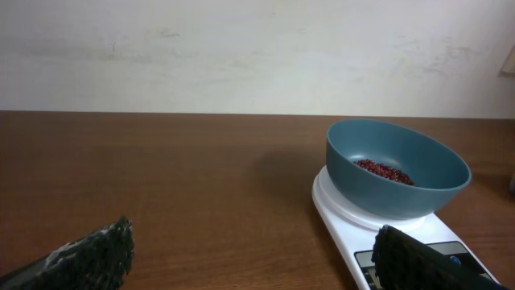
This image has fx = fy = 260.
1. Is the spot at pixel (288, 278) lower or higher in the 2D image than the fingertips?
lower
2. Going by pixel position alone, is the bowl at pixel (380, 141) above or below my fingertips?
above
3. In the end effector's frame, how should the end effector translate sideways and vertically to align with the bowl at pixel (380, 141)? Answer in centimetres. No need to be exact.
right by 19 centimetres, down by 10 centimetres
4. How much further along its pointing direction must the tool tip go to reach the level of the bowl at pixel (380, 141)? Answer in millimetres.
290 millimetres
